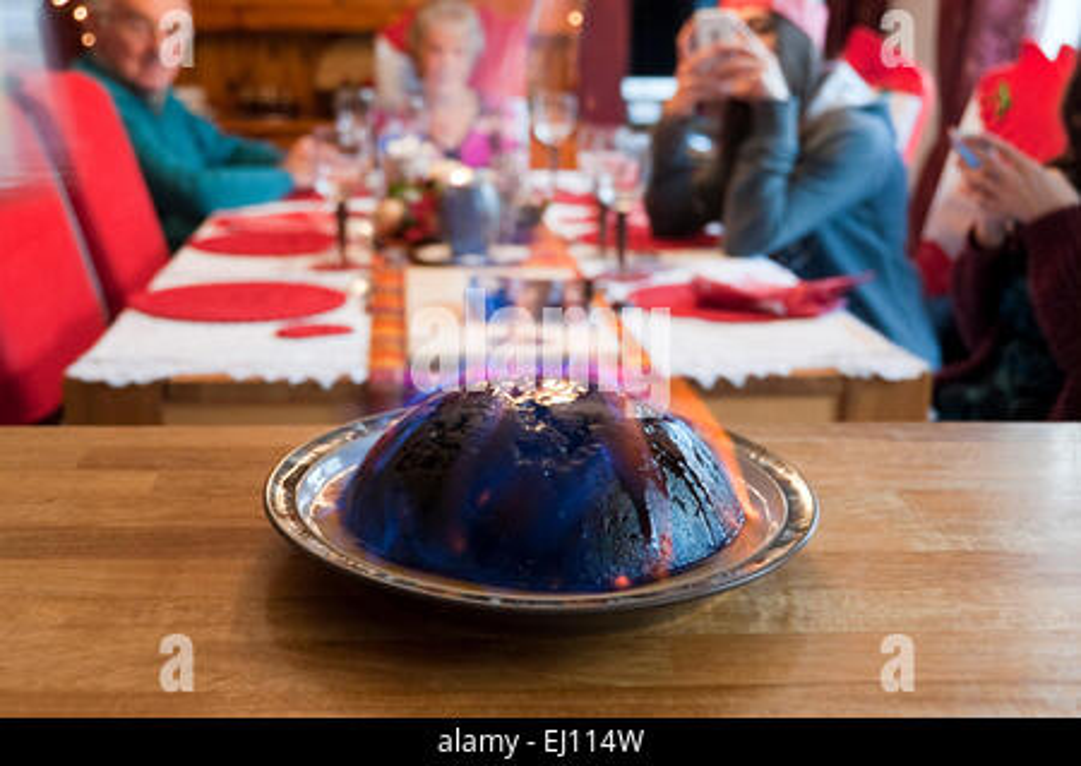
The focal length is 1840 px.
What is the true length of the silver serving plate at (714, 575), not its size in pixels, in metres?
0.35 m
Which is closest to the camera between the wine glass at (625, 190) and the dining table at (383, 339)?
the dining table
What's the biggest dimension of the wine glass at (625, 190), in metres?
0.20 m
